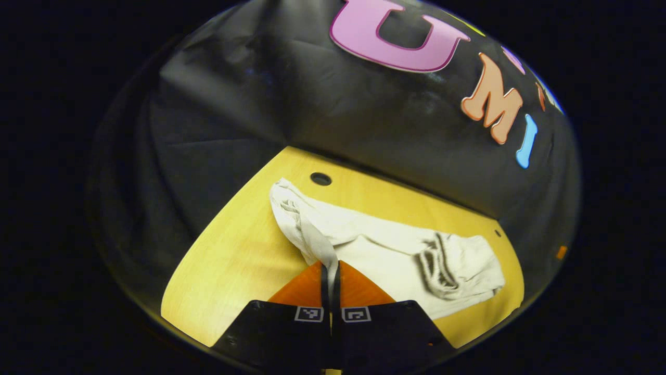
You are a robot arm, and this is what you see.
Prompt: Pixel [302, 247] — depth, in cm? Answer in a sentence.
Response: The distance from the camera to pixel [302, 247] is 17.4 cm.

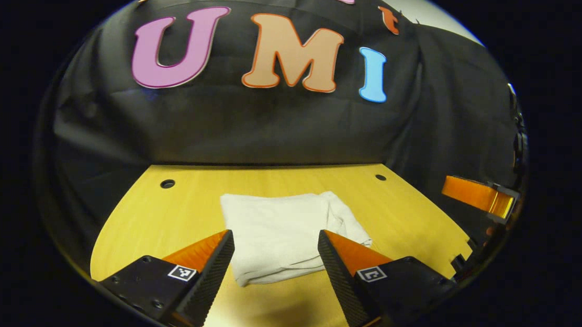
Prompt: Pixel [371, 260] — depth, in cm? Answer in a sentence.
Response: The distance from the camera to pixel [371, 260] is 8.5 cm.

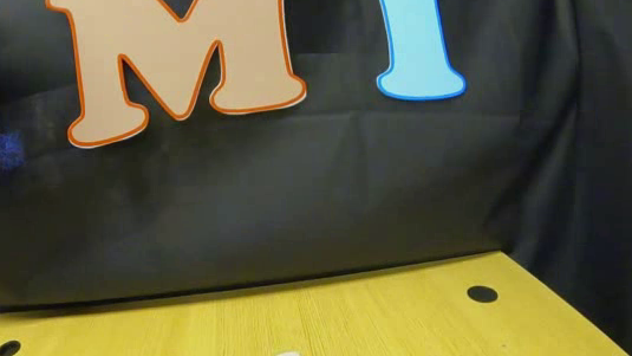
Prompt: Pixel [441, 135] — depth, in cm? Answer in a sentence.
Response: The distance from the camera to pixel [441, 135] is 56.5 cm.

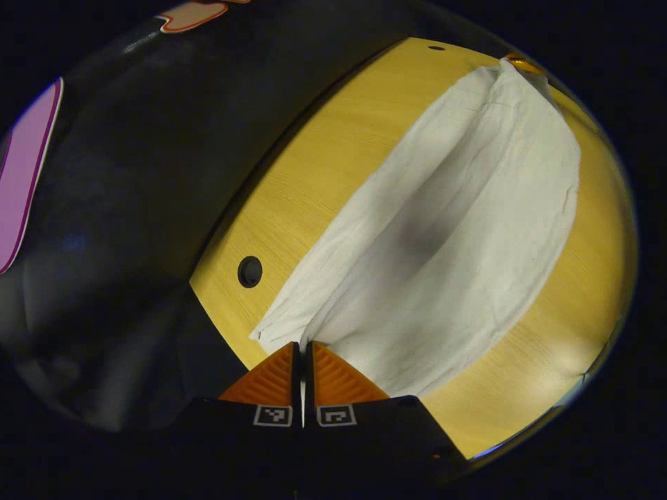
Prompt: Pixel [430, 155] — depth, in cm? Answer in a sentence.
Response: The distance from the camera to pixel [430, 155] is 20.7 cm.

